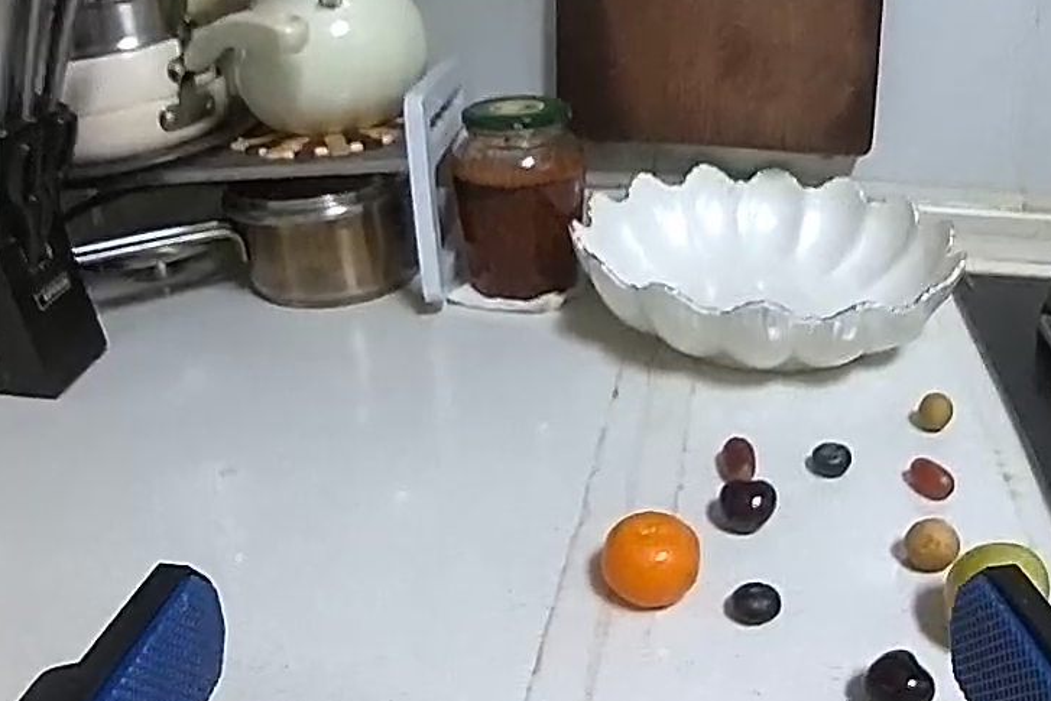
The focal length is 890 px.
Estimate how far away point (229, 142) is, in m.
0.66
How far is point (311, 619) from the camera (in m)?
0.38
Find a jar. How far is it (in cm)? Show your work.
Position in the image: (516, 216)
Opposite edges: (457, 206), (583, 193)
Apparent size = √((583 − 457)² + (206 − 193)²) = 127 px
Real size ≈ 9.3 cm
Distance = focal length × real size / apparent size = 890 × 9.3 / 127 = 65.2 cm
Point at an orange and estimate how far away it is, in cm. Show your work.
Position in the image: (649, 557)
Opposite edges: (628, 608), (672, 513)
Apparent size = √((672 − 628)² + (608 − 513)²) = 105 px
Real size ≈ 4.7 cm
Distance = focal length × real size / apparent size = 890 × 4.7 / 105 = 39.8 cm
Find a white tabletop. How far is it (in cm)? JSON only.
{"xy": [308, 490], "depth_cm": 47.5}
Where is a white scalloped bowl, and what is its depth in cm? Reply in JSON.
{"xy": [772, 271], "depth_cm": 70.8}
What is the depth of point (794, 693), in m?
0.34
